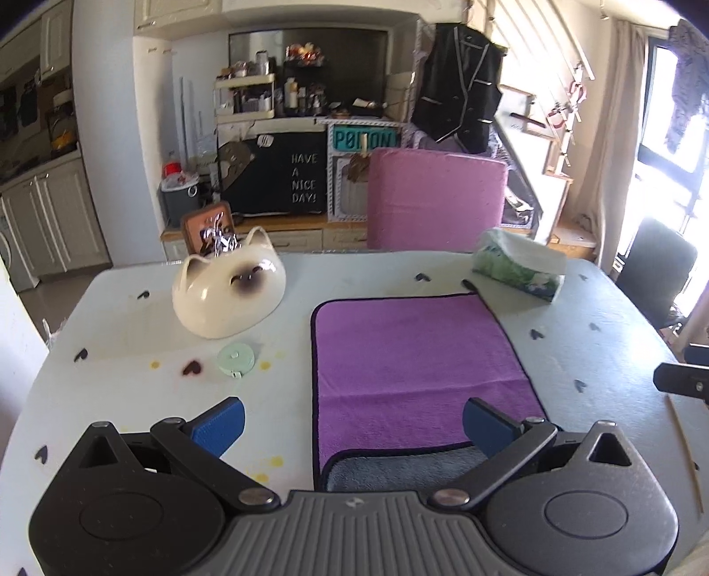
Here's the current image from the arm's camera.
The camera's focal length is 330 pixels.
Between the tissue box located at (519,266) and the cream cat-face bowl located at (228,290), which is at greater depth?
The tissue box.

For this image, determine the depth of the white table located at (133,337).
Approx. 43.0 cm.

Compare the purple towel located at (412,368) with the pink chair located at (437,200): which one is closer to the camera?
The purple towel.

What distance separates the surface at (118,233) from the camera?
Approx. 160.9 cm.

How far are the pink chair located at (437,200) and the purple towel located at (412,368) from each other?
Approx. 134.3 cm.

